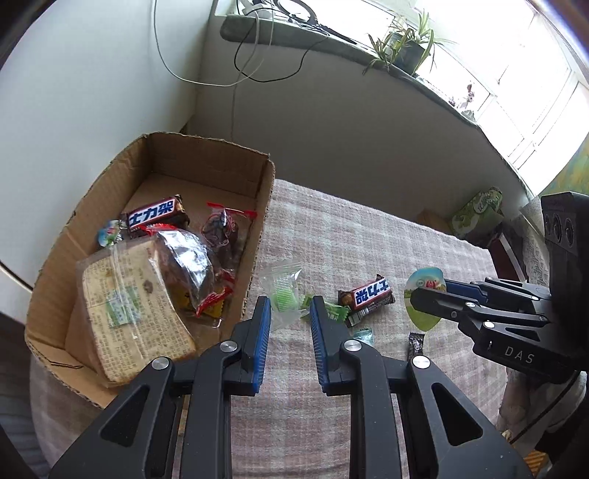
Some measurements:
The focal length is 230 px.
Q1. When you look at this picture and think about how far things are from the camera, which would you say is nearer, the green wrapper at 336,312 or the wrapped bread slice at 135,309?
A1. the wrapped bread slice

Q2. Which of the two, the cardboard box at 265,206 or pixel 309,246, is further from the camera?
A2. pixel 309,246

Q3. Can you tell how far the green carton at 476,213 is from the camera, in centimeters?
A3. 72 cm

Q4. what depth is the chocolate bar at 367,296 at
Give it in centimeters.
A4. 23 cm

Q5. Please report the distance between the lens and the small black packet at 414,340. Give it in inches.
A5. 9 in

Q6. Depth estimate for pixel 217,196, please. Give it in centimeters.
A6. 26 cm

